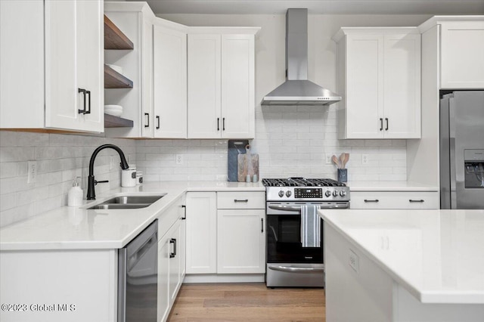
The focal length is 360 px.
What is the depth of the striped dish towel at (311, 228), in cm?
320.3
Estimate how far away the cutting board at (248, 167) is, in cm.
386.9
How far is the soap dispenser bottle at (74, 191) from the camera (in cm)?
227.1
